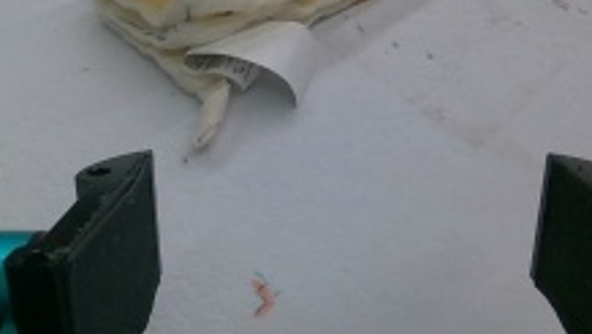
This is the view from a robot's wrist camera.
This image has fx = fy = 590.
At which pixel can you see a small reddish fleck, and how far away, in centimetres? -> (259, 294), 16 cm
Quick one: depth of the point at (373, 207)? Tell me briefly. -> 18 cm, roughly.
